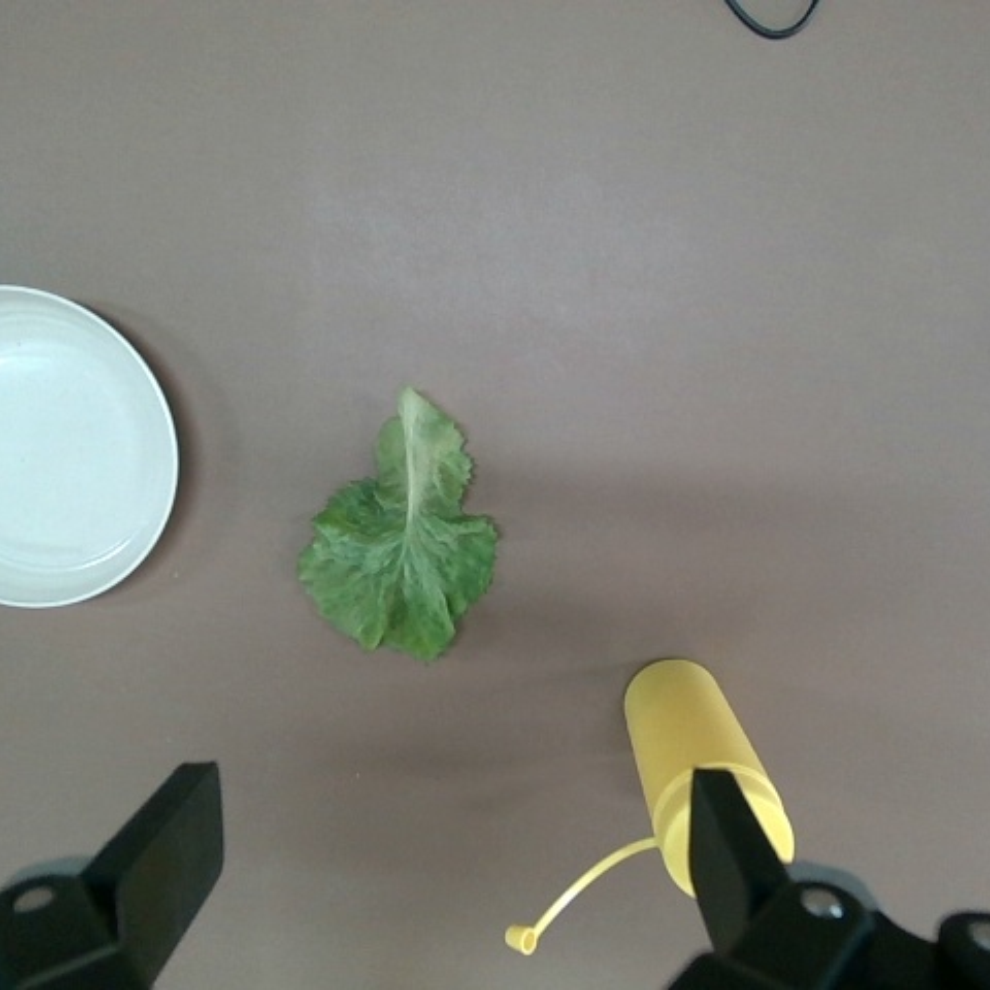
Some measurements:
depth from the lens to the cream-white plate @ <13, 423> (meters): 0.50
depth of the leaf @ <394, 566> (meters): 0.50
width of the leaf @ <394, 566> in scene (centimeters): 11
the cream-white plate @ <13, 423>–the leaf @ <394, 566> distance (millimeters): 260
